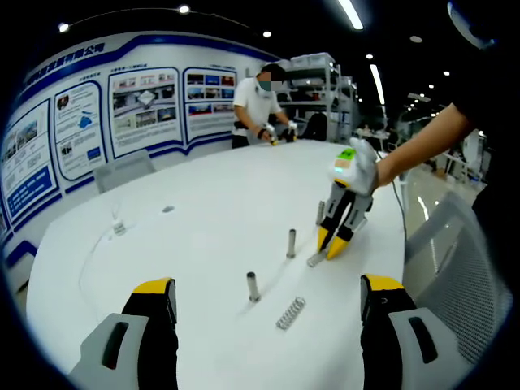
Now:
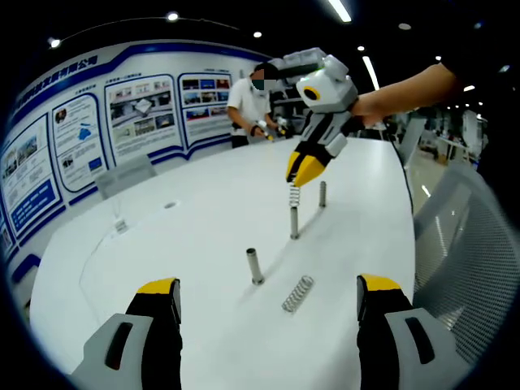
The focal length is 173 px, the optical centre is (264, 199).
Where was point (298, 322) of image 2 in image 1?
[290, 338]
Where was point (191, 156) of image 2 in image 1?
[190, 151]
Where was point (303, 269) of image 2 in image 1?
[297, 289]
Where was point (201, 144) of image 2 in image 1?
[201, 140]
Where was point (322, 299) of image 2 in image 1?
[313, 319]
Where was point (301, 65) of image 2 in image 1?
[308, 69]
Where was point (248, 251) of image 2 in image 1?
[248, 275]
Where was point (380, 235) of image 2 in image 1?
[372, 259]
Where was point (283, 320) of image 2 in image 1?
[276, 337]
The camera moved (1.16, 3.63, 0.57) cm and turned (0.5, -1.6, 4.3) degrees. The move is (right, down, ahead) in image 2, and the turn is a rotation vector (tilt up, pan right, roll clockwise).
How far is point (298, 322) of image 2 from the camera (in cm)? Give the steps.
In image 1: (290, 338)
Lens distortion: too large to triangulate
Depth by eye: about 15.4 cm
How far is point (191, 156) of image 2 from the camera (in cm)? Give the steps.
In image 1: (190, 151)
Lens distortion: too large to triangulate
Depth by eye: about 219.5 cm
